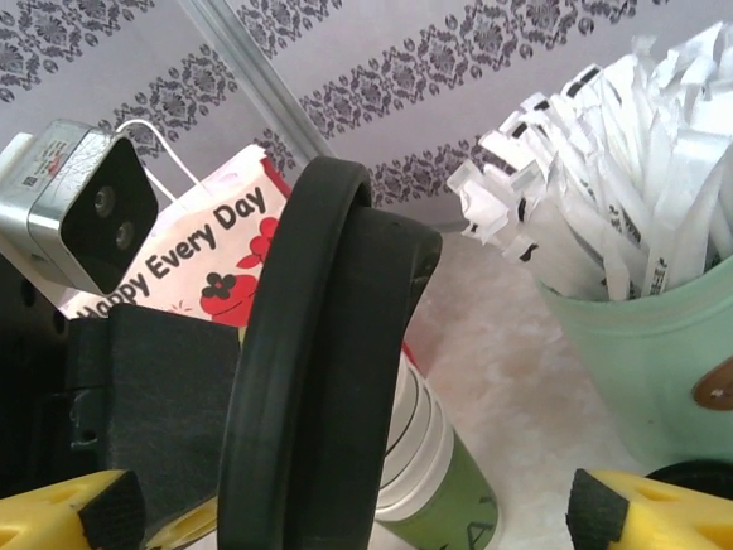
Would a 0.4 metres advance of the TCP along its approach vector fall short of the red-printed paper bag near (203, 265)? (yes/no)
Answer:
No.
Left or right: where is the red-printed paper bag near (203, 265) relative to the jaws?
Answer:
Left.
